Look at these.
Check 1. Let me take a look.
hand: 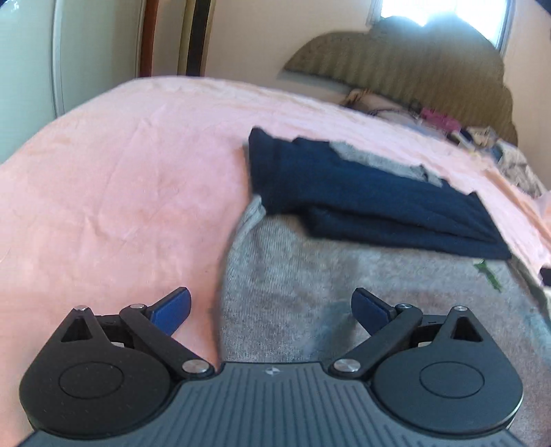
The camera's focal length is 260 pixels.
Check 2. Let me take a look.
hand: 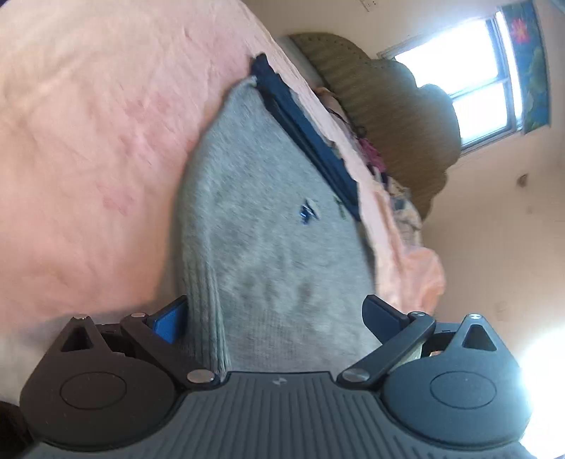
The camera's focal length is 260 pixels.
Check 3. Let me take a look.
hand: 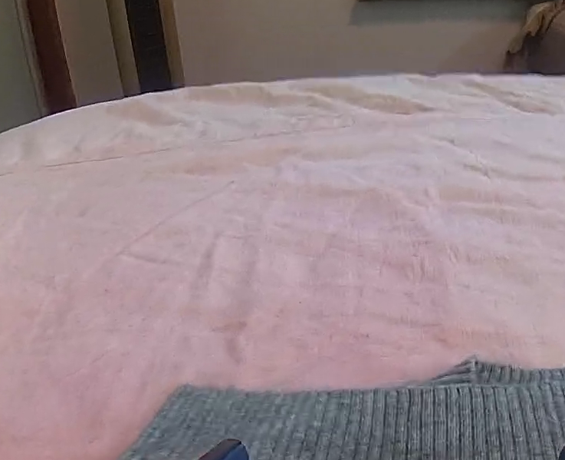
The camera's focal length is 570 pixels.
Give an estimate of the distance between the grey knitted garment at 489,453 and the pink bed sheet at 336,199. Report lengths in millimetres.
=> Straight line: 204 mm.
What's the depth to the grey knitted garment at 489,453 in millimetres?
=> Roughly 160 mm.
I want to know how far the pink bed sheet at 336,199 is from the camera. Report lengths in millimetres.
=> 343 mm, roughly.
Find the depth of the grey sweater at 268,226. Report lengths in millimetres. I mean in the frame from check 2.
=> Somewhere near 250 mm.
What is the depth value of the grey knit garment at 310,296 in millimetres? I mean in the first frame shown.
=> Looks like 158 mm.
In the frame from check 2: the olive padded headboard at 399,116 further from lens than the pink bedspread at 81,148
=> yes
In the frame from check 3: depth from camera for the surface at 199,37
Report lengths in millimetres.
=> Looks like 1295 mm.
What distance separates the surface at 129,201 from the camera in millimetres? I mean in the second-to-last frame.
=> About 139 mm from the camera.
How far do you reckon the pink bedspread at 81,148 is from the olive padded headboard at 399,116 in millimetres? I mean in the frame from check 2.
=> Around 1894 mm, point to point.
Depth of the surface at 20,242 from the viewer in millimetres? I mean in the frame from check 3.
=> Depth: 356 mm.
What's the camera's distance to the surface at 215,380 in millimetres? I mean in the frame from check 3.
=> 228 mm, roughly.
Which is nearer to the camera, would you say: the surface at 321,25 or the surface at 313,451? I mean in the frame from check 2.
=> The surface at 313,451, I think.
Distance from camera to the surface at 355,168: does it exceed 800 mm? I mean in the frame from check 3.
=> no
